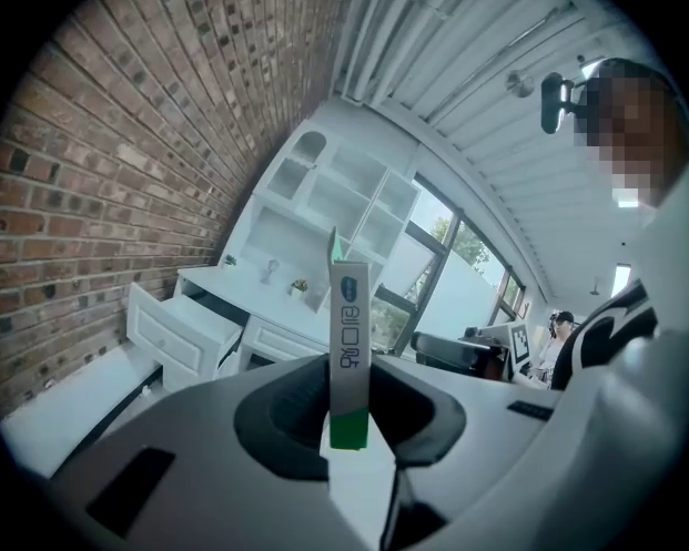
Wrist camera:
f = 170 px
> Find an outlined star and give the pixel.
outlined star not visible
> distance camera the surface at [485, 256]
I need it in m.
2.2
